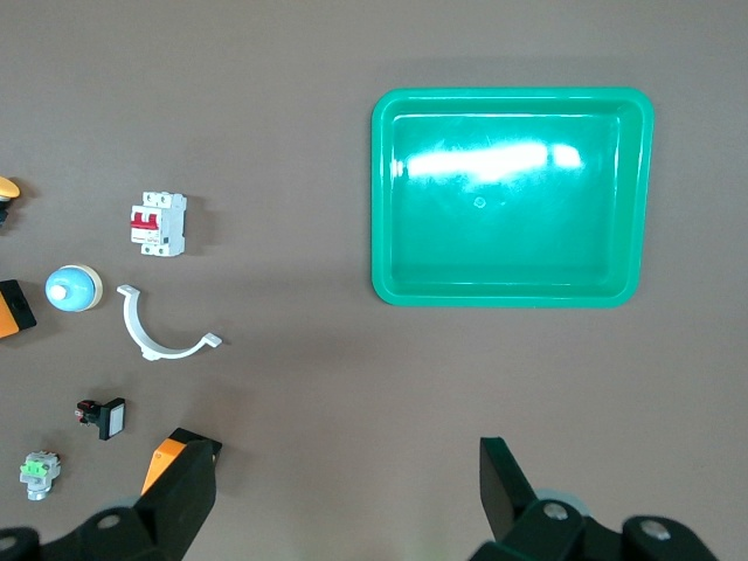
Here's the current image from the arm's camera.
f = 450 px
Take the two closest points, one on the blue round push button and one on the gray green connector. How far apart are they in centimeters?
23
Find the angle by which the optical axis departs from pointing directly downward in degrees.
10
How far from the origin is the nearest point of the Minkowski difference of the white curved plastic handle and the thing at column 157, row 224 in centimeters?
7
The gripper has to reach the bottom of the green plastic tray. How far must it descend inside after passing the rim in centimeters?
3
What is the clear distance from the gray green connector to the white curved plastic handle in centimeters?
21
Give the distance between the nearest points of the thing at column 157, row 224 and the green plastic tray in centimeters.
24
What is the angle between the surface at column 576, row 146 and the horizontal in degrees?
1
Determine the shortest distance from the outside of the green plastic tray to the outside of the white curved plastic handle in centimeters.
22
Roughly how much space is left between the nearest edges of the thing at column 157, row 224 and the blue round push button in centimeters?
9
